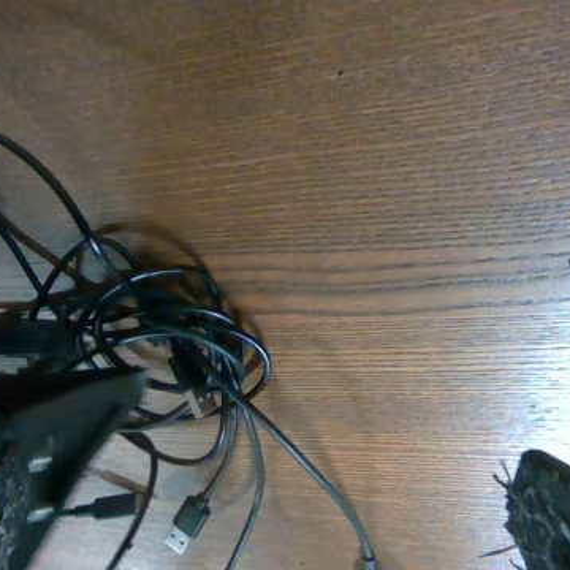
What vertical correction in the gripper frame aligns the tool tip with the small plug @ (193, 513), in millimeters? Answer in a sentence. For the arm to point straight at the small plug @ (193, 513), its up/down shift in the gripper's frame is 158 mm down.
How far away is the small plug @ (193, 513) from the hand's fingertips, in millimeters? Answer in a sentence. Distance from the claw tips to the small plug @ (193, 513) is estimated at 209 mm.
